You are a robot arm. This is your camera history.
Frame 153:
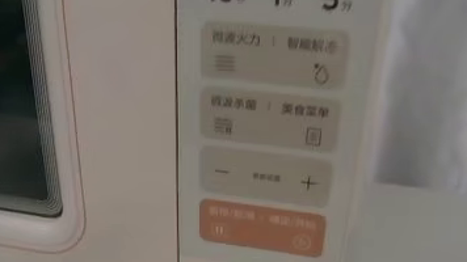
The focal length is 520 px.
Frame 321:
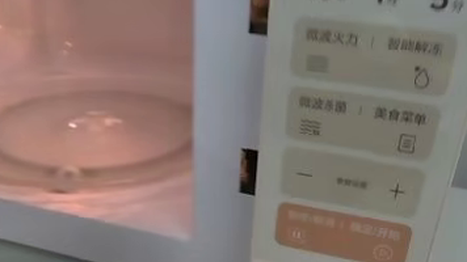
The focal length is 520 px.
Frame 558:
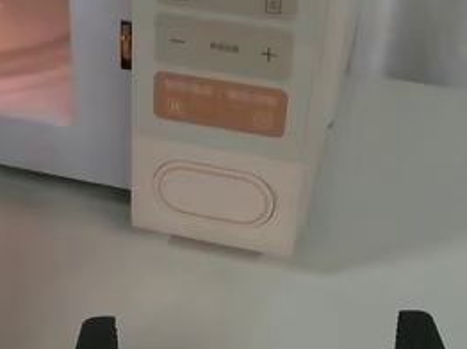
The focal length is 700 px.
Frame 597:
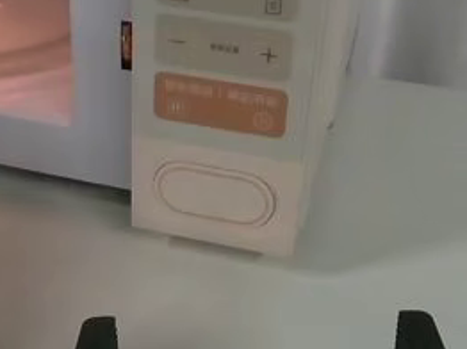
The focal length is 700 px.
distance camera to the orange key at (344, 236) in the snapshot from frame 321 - 23.1 cm
